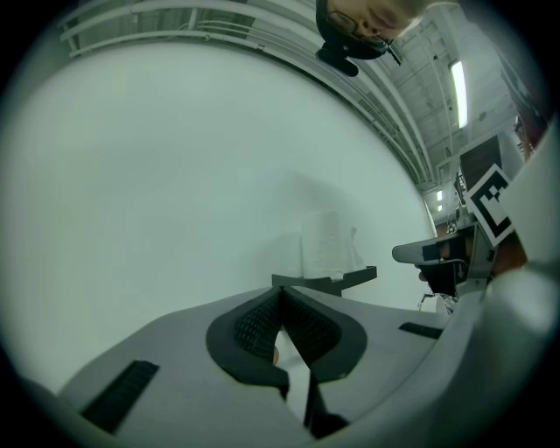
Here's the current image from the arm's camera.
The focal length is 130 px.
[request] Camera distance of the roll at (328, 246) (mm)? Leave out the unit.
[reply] 196
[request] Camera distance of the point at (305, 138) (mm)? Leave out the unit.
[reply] 370
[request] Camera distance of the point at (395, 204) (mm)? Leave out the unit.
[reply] 659
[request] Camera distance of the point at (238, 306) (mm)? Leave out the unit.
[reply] 70
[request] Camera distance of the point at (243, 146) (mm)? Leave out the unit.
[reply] 252
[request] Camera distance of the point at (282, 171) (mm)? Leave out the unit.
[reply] 281
